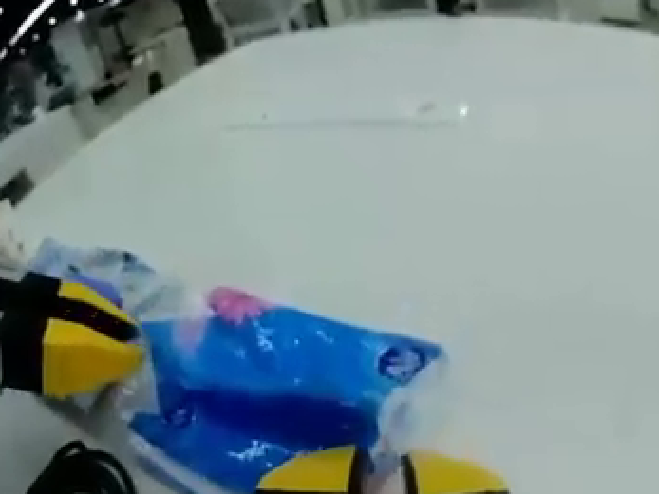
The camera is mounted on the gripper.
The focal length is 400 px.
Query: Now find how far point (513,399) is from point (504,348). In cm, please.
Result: 2.7 centimetres
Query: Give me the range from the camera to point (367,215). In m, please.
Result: 0.266 metres
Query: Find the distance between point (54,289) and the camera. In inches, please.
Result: 6.3 inches
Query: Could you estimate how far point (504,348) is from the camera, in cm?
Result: 16.5 centimetres
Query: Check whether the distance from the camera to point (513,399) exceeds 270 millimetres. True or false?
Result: False
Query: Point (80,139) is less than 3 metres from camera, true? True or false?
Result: True
